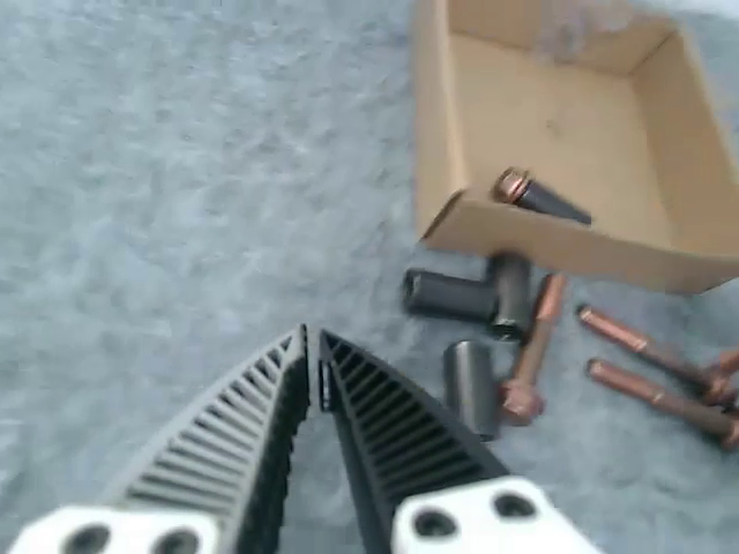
Please report the distance between the lens and the spot at <107, 286>. Use centimetres.
18.7 cm or so.
Say how far the spot at <440, 268> is from the spot at <428, 141>. Use centimetres.
They're about 6.0 cm apart.
Next, the distance between the spot at <491, 510> and the spot at <703, 332>. Use centimetres.
About 21.9 cm apart.
Estimate the camera's range to the spot at <440, 268>. Use centimetres.
That's 22.4 cm.
